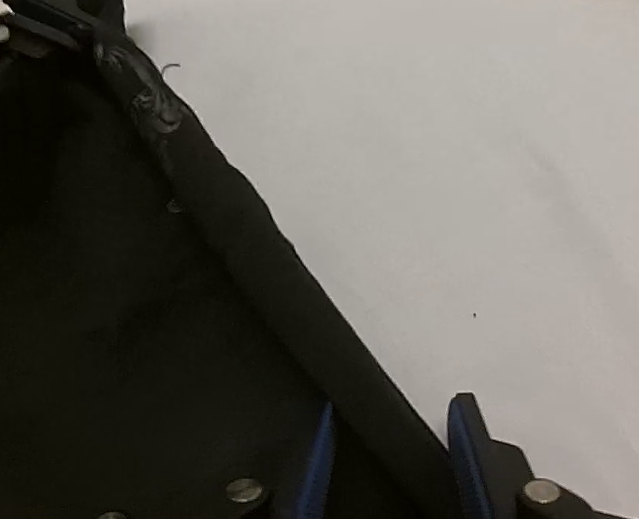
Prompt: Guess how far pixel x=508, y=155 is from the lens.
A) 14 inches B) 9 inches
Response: B

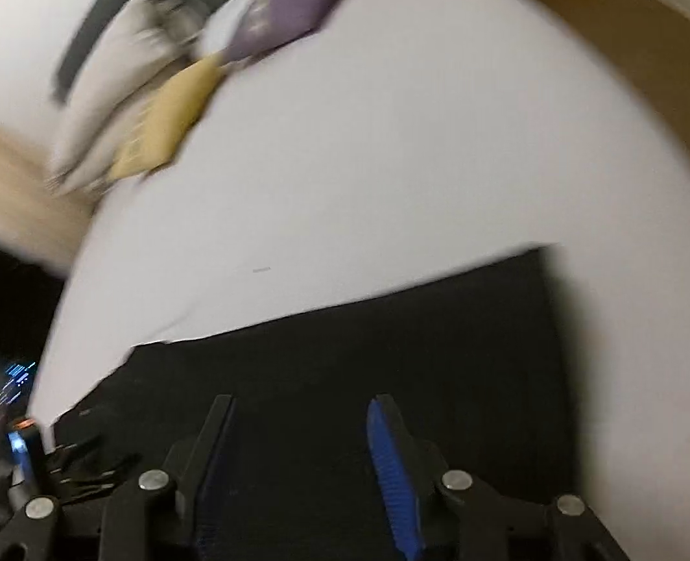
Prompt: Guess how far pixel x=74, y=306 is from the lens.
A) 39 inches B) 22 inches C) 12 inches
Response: A

